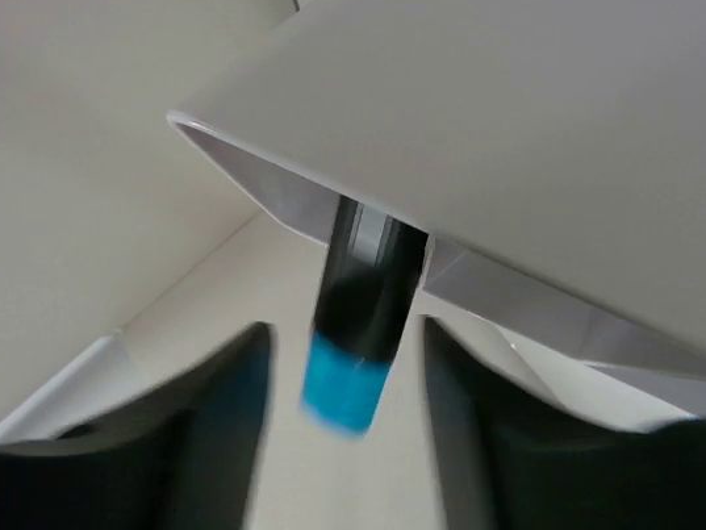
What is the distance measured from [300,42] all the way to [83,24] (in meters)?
0.367

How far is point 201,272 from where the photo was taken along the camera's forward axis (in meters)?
0.973

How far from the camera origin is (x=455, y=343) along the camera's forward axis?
0.384ft

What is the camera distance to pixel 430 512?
90.9 centimetres

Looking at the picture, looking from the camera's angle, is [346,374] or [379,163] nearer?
[379,163]

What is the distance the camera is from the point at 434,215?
0.083 m

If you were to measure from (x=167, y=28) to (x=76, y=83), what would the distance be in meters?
0.087

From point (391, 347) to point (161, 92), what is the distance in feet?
1.529

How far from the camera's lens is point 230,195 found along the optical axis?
809 millimetres

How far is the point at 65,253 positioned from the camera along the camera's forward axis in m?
0.605

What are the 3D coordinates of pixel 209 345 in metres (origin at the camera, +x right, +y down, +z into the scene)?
(-0.261, 0.147, 0.957)

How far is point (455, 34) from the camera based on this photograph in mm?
88

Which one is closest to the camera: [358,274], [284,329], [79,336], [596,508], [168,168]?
[596,508]

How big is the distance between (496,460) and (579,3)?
2.98 inches

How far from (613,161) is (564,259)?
1.8cm

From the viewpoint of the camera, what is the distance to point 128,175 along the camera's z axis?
22.44 inches

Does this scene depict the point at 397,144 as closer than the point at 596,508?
No

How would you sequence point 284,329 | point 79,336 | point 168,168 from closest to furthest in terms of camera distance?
point 168,168 → point 79,336 → point 284,329

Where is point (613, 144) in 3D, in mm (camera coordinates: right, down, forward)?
(42, -19, 81)

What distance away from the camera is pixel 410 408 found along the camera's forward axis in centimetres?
92.8

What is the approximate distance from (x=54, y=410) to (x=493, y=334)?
2.528ft

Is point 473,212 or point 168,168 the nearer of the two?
point 473,212

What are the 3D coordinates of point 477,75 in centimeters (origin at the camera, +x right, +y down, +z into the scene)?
(2.1, -3.2, 8.6)
